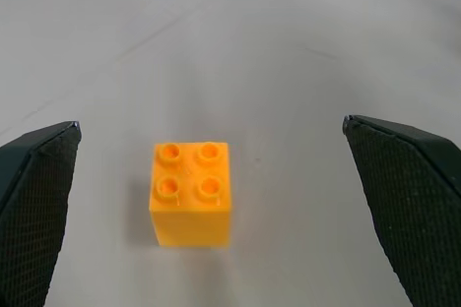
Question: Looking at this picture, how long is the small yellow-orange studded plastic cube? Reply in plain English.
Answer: around 4.5 centimeters

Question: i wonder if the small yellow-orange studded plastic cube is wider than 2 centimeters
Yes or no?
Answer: yes

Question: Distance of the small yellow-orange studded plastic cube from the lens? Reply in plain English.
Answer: About 14.7 centimeters from the camera.

